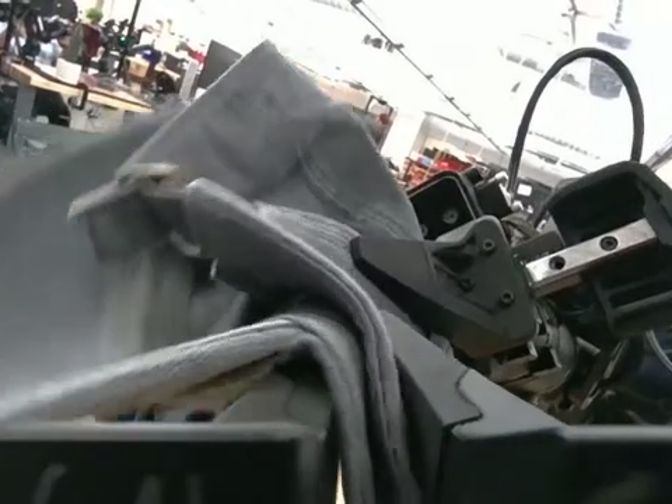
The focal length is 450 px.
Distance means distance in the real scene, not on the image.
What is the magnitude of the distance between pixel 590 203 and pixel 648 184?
0.023 m

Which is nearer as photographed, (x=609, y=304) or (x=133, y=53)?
(x=609, y=304)

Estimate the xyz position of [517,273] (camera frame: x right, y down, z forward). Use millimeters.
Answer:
(75, 9, 191)

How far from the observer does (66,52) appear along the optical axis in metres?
3.128

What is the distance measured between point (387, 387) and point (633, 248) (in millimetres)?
152

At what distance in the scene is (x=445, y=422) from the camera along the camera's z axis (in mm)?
61

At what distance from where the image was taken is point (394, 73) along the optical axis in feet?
15.834

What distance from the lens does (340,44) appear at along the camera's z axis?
4.901 meters

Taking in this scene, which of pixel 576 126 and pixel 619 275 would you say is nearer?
pixel 619 275

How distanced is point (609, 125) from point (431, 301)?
4954 millimetres

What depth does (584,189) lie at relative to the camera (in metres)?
0.201

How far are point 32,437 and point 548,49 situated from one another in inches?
207.01

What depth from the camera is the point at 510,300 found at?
184 mm

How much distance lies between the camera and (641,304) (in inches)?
7.36

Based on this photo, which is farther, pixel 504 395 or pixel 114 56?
pixel 114 56

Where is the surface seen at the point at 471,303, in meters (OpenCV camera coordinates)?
(0.053, 0.020, 0.181)

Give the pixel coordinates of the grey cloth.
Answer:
(223,238)

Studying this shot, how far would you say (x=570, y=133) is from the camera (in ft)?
14.394
